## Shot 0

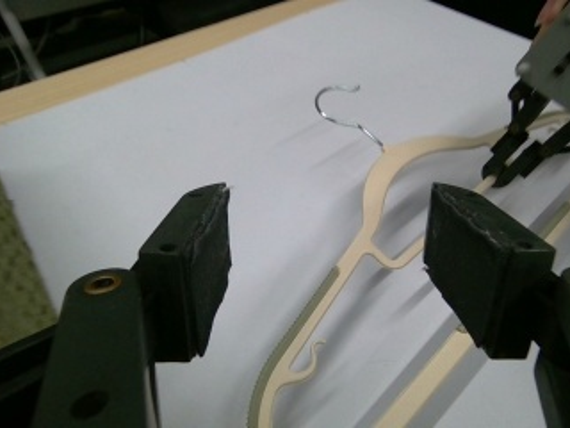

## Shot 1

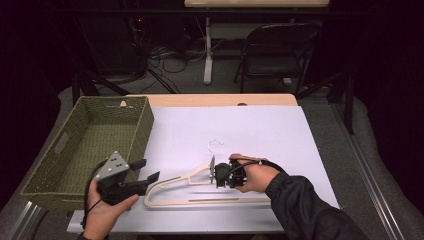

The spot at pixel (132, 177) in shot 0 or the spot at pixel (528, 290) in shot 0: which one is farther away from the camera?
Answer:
The spot at pixel (132, 177) in shot 0
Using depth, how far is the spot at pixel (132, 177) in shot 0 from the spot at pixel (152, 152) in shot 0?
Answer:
3.4cm
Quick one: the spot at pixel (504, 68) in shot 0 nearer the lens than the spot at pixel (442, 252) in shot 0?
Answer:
No
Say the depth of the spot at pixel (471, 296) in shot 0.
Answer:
8.5cm
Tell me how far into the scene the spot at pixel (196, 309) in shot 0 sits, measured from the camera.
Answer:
8.1cm
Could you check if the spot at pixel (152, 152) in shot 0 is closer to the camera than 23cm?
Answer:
No
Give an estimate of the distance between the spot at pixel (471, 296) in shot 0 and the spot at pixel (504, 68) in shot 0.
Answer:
48.9cm
